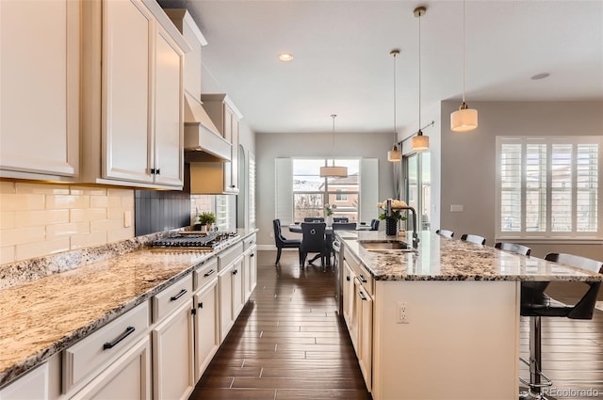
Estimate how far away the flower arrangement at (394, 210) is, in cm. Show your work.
Edges: (377, 205), (406, 205)
Actual span ≈ 32.5 cm
Span in pixels = 406 - 377 = 29 px
Focal length ≈ 310 px
Depth = focal length × actual span / span in pixels = 310 × 32.5 / 29 = 347.4 cm
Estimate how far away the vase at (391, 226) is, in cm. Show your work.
Edges: (391, 216), (391, 236)
Actual span ≈ 22.4 cm
Span in pixels = 236 - 216 = 20 px
Depth = focal length × actual span / span in pixels = 310 × 22.4 / 20 = 347.2 cm
